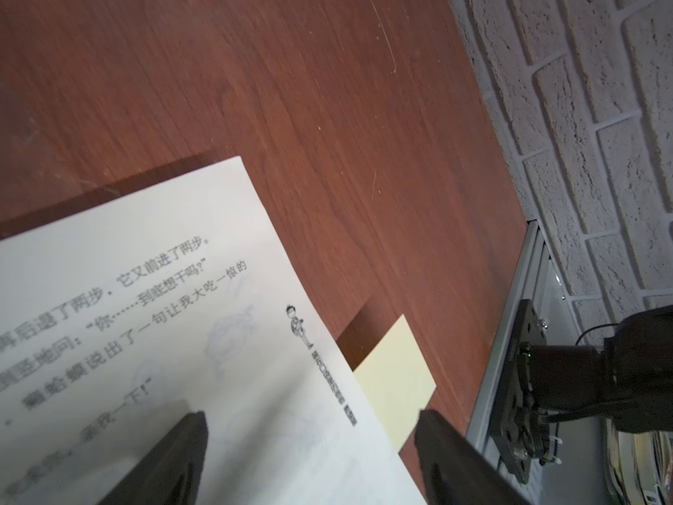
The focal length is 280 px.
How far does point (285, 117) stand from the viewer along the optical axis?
16.3 centimetres

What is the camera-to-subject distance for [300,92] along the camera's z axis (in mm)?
175

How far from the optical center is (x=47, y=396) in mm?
74

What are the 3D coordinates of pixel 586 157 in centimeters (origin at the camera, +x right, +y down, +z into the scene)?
(37.6, -13.5, 45.9)

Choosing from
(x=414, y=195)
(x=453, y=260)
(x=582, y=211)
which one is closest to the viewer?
(x=414, y=195)

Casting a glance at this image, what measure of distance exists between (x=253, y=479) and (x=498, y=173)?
46.4 cm

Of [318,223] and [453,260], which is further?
[453,260]

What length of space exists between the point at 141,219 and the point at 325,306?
9.5 cm

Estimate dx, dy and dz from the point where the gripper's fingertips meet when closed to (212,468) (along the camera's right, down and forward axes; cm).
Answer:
(-3.9, 2.3, 0.6)

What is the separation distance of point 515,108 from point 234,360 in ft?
1.783

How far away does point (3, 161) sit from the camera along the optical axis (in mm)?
80

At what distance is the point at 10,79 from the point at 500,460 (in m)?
0.395

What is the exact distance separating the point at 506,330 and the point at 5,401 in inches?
15.28

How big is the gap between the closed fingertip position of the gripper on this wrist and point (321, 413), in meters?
0.047

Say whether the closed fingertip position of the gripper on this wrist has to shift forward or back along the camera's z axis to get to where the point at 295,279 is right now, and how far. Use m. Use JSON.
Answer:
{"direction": "forward", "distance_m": 0.045}

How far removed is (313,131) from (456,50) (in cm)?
34.0

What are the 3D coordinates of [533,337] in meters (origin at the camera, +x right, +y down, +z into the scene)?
(0.244, 0.099, 0.370)

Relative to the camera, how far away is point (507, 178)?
46.4cm

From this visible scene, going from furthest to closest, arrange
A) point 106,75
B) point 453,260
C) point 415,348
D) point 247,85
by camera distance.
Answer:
point 453,260, point 415,348, point 247,85, point 106,75

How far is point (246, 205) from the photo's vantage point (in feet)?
0.423

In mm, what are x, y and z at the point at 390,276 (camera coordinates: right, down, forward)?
(37, 16, 205)

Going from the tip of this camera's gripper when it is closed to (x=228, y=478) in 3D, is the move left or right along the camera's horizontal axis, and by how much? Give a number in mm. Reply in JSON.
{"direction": "left", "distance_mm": 34}

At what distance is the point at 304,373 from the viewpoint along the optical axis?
0.133 meters

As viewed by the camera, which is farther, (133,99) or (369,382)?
(369,382)

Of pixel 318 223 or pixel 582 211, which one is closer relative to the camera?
pixel 318 223

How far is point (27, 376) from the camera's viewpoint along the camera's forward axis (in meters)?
0.072

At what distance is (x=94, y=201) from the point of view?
93 millimetres
